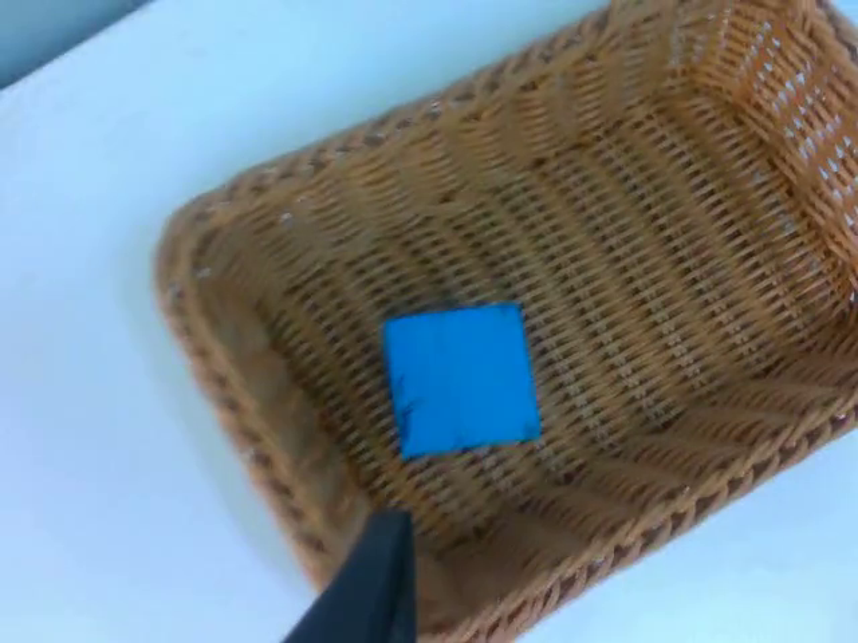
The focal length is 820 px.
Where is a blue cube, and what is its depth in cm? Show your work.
Location: (463, 394)
Edge pixels: (450, 310), (471, 447)
Size in pixels = √((471 − 450)² + (447 − 310)²) = 139 px
Physical size ≈ 4.9 cm
Distance from the camera = focal length × physical size / size in pixels = 820 × 4.9 / 139 = 28.9 cm
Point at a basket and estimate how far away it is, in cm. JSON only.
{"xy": [641, 180], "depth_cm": 36.6}
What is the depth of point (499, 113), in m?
0.33
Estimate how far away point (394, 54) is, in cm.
37.6
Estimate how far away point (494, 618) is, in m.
0.28
